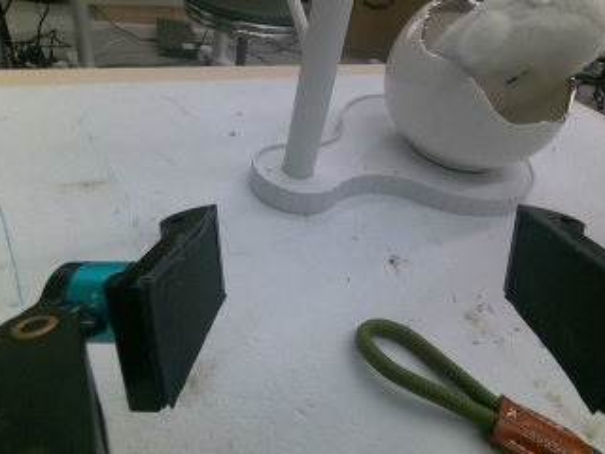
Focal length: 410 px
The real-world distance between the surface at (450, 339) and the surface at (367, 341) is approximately 50 millimetres.
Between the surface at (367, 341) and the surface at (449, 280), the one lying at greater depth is the surface at (449, 280).
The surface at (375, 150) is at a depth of 304 millimetres.
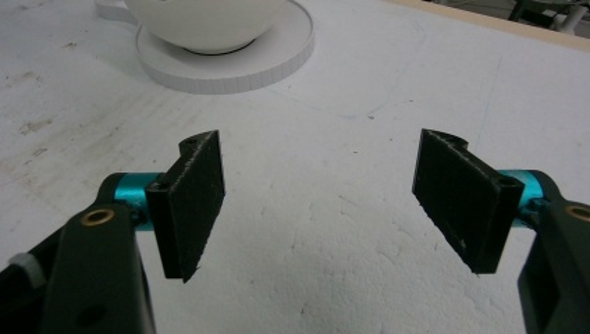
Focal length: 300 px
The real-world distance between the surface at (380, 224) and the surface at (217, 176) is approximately 104 millimetres.
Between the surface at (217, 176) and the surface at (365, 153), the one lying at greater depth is the surface at (365, 153).
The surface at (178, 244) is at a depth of 78 millimetres.
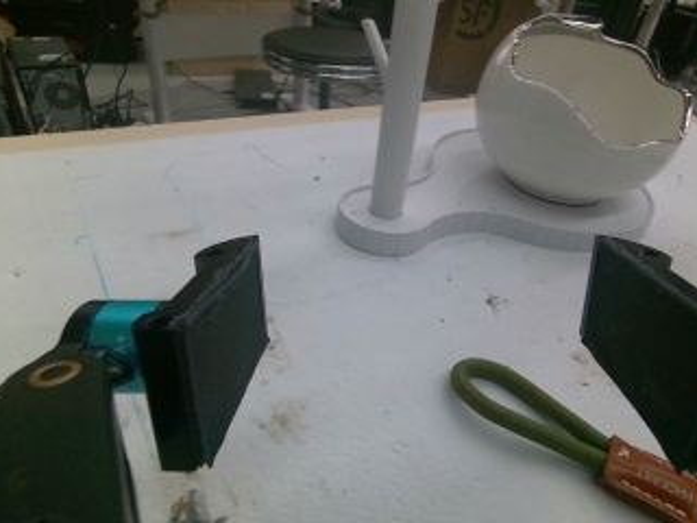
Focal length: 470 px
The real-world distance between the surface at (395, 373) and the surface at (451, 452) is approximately 40 millimetres.
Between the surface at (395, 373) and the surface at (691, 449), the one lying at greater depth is the surface at (395, 373).
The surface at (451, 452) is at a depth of 174 millimetres.
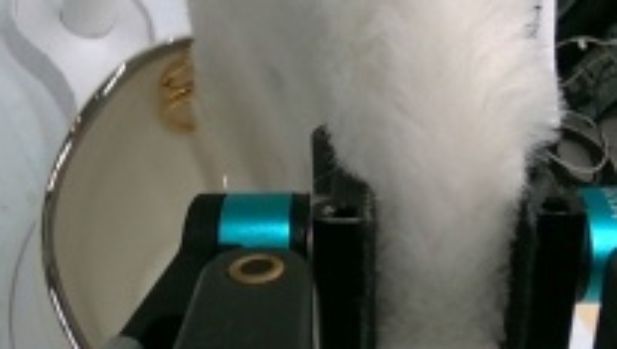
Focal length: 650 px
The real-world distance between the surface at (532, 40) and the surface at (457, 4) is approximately 14 millimetres.
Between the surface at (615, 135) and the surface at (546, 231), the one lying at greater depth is the surface at (615, 135).
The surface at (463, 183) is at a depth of 92 millimetres.
